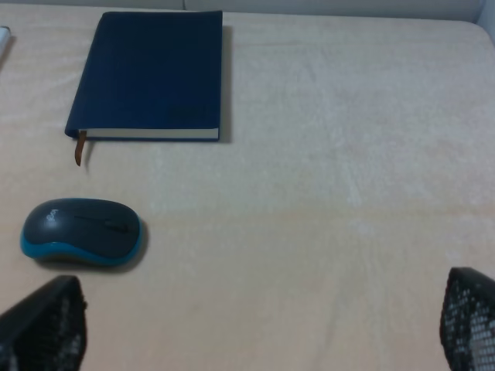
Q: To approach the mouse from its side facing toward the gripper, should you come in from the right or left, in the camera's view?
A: right
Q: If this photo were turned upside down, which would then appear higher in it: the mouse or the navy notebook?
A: the mouse
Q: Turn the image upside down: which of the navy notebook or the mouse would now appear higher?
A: the mouse
